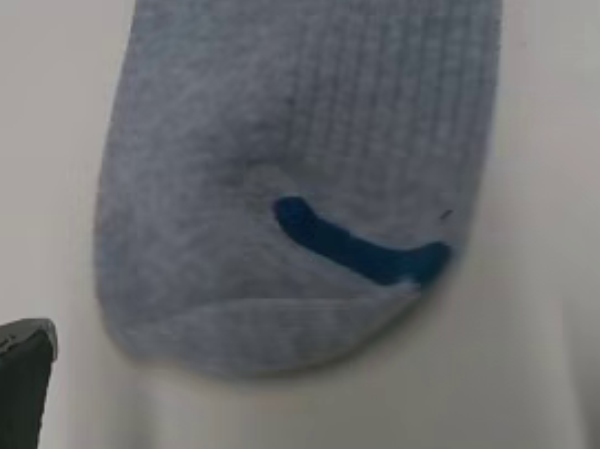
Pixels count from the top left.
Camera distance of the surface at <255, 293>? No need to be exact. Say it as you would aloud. fifteen centimetres
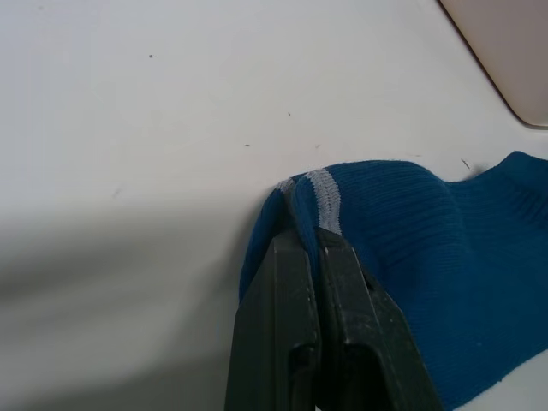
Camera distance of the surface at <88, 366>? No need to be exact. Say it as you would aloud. eight centimetres
